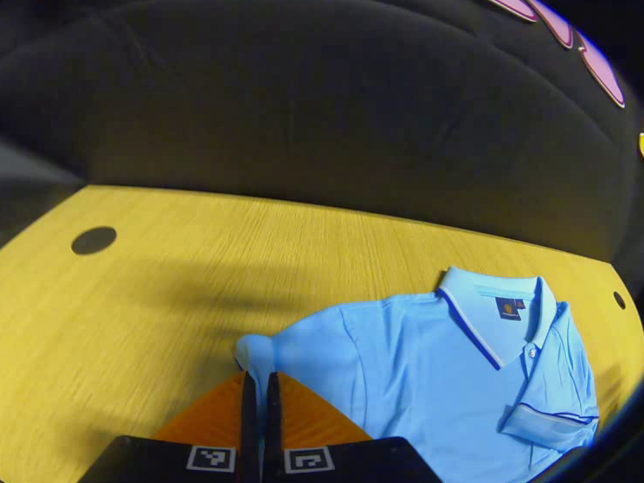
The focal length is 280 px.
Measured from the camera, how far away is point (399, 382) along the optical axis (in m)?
0.161

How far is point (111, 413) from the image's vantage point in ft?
0.322

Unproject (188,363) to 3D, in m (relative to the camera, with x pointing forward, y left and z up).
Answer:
(0.146, 0.081, -0.089)

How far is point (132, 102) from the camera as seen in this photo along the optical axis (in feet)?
0.616

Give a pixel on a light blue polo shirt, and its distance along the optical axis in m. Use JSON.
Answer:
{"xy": [447, 366], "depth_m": 0.176}

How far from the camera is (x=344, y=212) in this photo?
0.325m

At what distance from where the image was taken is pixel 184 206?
0.909ft

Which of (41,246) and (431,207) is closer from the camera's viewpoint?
(41,246)

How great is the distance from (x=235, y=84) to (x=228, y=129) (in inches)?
2.05

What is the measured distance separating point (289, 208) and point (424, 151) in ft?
0.532

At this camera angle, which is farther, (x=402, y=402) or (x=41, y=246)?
(x=41, y=246)

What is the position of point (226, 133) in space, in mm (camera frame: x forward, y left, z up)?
(232, 85, 116)

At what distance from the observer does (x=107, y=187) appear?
286mm

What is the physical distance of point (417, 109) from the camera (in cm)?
20.9

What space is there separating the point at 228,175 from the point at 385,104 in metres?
0.180

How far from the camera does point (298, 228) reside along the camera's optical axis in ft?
0.936

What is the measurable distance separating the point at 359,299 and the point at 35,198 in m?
0.445

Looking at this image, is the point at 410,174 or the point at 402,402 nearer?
the point at 402,402

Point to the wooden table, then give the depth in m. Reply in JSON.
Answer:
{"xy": [75, 341], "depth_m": 0.127}
